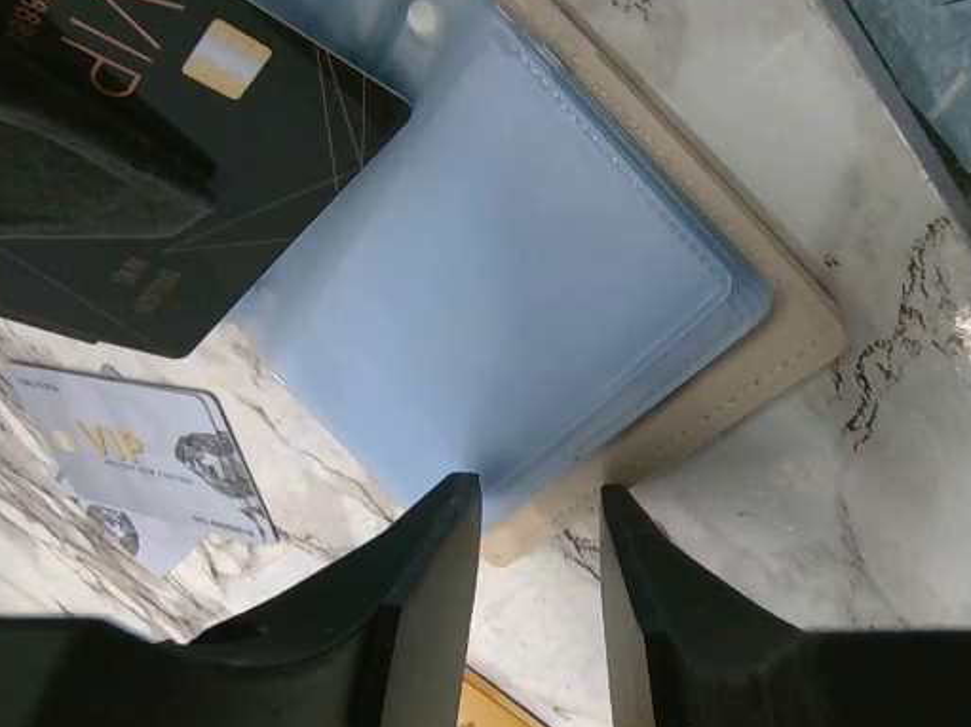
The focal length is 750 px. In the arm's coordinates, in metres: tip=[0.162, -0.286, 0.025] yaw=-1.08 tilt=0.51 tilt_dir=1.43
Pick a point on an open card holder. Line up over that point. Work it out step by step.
Open card holder: pixel (525, 268)
Where the gripper would land: (550, 481)
Error right in the picture ≈ -0.002 m
Error up in the picture ≈ 0.047 m
Picture right, in the arm's axes = (cos(yaw), sin(yaw)) = (cos(-1.08), sin(-1.08)) = (0.471, -0.882)
Picture up, in the arm's axes = (-sin(yaw), cos(yaw)) = (0.882, 0.471)
Move = error right · picture right + error up · picture up = -0.002 · (0.471, -0.882) + 0.047 · (0.882, 0.471) = (0.041, 0.024) m
Target = tip + move = (0.162, -0.286) + (0.041, 0.024) = (0.203, -0.262) m
Length of the move = √(0.041² + 0.024²) = 0.048 m
Already lined up (within 0.02 m)? 0.048 ≥ 0.02, so no
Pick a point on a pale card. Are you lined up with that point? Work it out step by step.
Pale card: pixel (133, 467)
Where the gripper would land: (550, 481)
Error right in the picture ≈ -0.145 m
Error up in the picture ≈ -0.044 m
Picture right, in the arm's axes = (cos(yaw), sin(yaw)) = (cos(-1.08), sin(-1.08)) = (0.471, -0.882)
Picture up, in the arm's axes = (-sin(yaw), cos(yaw)) = (0.882, 0.471)
Move = error right · picture right + error up · picture up = -0.145 · (0.471, -0.882) + (-0.044) · (0.882, 0.471) = (-0.107, 0.107) m
Target = tip + move = (0.162, -0.286) + (-0.107, 0.107) = (0.055, -0.179) m
Length of the move = √((-0.107)² + 0.107²) = 0.151 m
Lined up (within 0.02 m)? 0.151 ≥ 0.02, so no
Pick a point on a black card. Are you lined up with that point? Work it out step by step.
Black card: pixel (202, 156)
Where the gripper would land: (550, 481)
Error right in the picture ≈ -0.047 m
Error up in the picture ≈ 0.067 m
Picture right, in the arm's axes = (cos(yaw), sin(yaw)) = (cos(-1.08), sin(-1.08)) = (0.471, -0.882)
Picture up, in the arm's axes = (-sin(yaw), cos(yaw)) = (0.882, 0.471)
Move = error right · picture right + error up · picture up = -0.047 · (0.471, -0.882) + 0.067 · (0.882, 0.471) = (0.037, 0.073) m
Target = tip + move = (0.162, -0.286) + (0.037, 0.073) = (0.199, -0.213) m
Length of the move = √(0.037² + 0.073²) = 0.082 m
Lined up (within 0.02 m)? 0.082 ≥ 0.02, so no
